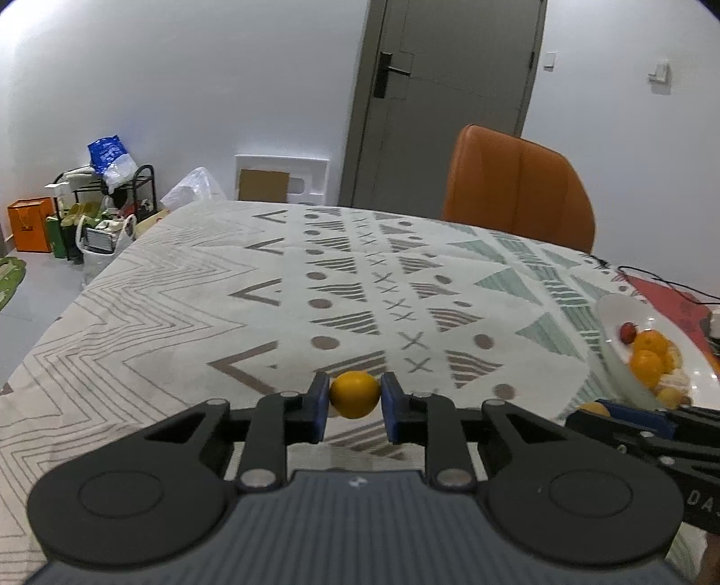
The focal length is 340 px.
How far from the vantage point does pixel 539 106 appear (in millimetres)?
1286

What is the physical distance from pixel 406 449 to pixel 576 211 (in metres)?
0.827

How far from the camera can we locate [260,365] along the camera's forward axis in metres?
0.200

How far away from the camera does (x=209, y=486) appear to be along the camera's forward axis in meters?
0.053

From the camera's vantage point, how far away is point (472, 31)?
115.8 centimetres

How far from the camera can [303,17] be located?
109.9 centimetres

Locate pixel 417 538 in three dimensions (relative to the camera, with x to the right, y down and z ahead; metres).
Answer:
(0.010, 0.039, 0.043)

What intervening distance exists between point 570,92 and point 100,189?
7.657 ft

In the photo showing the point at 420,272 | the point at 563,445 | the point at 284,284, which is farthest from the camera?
the point at 420,272

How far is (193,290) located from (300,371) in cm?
12.6

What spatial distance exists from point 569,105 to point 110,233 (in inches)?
83.44

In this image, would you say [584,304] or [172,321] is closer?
[172,321]

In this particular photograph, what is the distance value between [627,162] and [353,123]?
1.201 m

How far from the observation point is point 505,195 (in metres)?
0.707

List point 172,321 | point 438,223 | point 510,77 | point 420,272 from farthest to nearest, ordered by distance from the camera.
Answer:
point 510,77 → point 438,223 → point 420,272 → point 172,321

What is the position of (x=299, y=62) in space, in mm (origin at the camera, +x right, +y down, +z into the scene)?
(-263, -1090, 1234)

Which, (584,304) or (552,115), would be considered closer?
(584,304)

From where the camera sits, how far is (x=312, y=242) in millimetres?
357

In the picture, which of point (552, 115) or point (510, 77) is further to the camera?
point (510, 77)

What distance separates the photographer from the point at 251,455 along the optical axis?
0.220ft

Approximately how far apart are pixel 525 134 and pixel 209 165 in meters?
1.636

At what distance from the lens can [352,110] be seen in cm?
139.3

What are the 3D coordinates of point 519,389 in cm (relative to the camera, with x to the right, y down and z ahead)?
(11.9, 6.5, 22.0)
